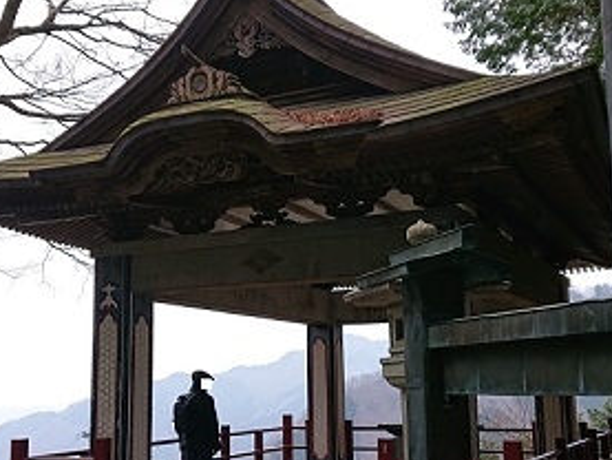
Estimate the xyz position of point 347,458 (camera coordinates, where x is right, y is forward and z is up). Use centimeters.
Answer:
(77, 1331, -417)

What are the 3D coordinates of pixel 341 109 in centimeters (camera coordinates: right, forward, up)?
(36, 772, 122)

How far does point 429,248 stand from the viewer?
10.5 feet

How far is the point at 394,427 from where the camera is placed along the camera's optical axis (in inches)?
275

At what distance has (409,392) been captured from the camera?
334 cm

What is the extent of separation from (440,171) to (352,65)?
1.83 meters

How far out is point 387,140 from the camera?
6655mm

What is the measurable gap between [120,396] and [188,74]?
3.63 m

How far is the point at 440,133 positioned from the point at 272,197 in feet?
7.16

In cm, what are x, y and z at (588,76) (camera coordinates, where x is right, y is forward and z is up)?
(221, 595, 119)

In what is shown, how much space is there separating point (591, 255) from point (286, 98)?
583 centimetres

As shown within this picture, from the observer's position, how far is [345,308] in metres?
13.4

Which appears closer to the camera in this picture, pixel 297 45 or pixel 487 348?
pixel 487 348

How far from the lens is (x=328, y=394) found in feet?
44.5

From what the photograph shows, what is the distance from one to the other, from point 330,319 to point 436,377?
10.4m

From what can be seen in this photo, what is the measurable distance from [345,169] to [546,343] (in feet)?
15.8

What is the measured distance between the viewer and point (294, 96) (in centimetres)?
883

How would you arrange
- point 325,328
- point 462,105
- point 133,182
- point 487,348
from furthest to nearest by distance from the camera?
1. point 325,328
2. point 133,182
3. point 462,105
4. point 487,348

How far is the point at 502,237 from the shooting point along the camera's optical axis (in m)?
8.43

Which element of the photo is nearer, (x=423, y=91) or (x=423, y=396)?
(x=423, y=396)

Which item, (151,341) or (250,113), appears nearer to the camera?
(250,113)

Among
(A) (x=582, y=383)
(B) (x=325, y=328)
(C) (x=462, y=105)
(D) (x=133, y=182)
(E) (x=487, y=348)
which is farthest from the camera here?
(B) (x=325, y=328)

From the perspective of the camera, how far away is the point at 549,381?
2.39 meters
